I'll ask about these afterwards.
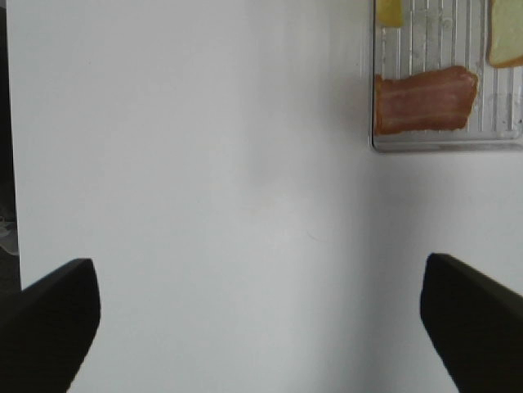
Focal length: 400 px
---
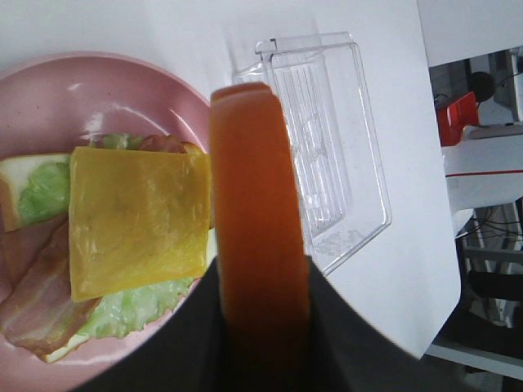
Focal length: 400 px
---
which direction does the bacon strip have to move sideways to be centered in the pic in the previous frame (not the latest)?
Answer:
left
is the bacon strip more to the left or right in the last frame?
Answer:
left
